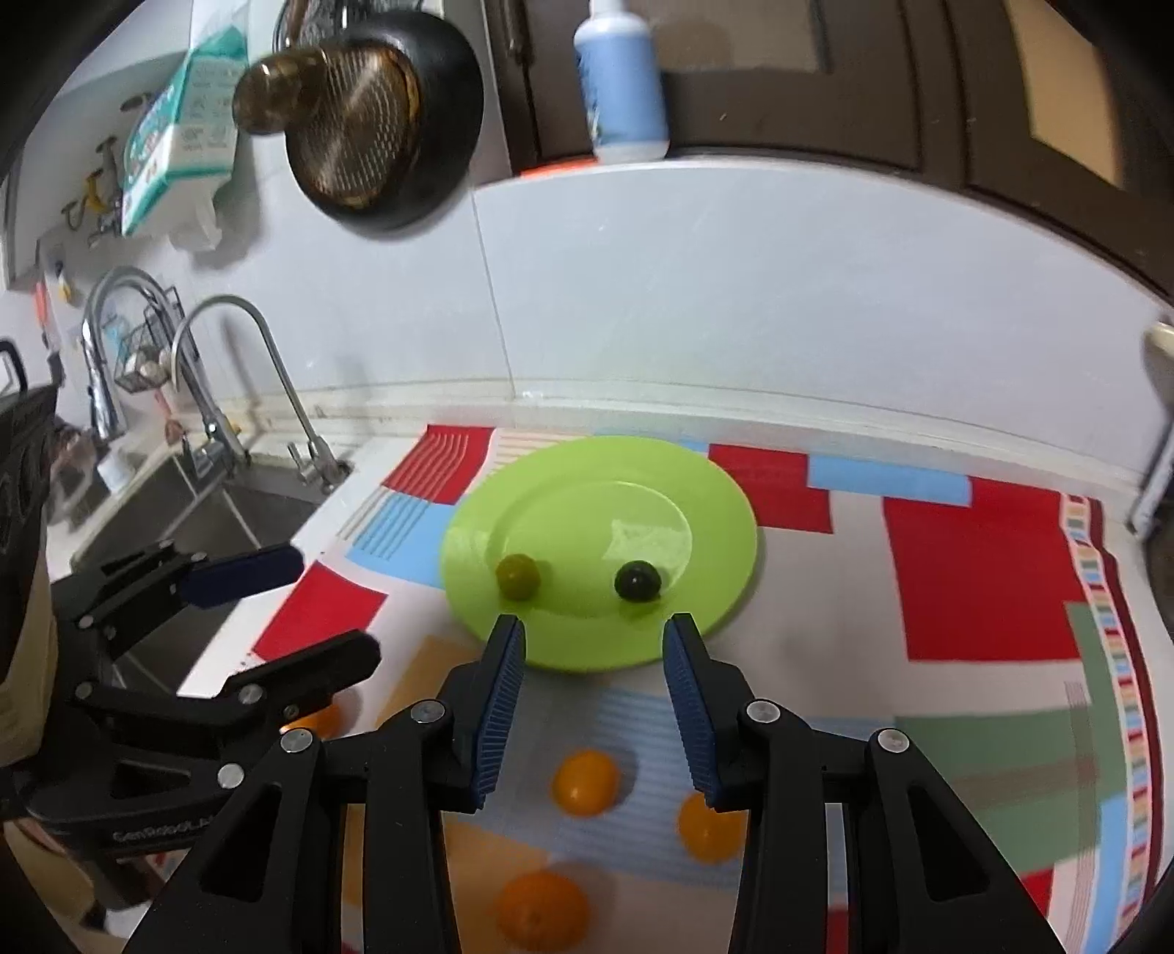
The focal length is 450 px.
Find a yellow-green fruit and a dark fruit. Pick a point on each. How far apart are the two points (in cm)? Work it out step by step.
Yellow-green fruit: pixel (519, 577), depth ~ 27.6 cm
Dark fruit: pixel (637, 581), depth ~ 26.0 cm
Offset across the image ~ 7.1 cm
Depth offset = 27.6 - 26.0 = 1.6 cm
Total distance = sqrt(offset across the image**2 + depth offset**2) = sqrt(7.1**2 + 1.6**2) = 7.3 cm
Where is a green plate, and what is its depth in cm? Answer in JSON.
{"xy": [593, 505], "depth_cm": 34.7}
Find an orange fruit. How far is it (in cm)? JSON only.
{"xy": [585, 787], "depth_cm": 17.4}
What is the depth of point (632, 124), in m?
0.24
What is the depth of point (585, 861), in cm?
16.5
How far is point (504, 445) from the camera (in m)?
0.41
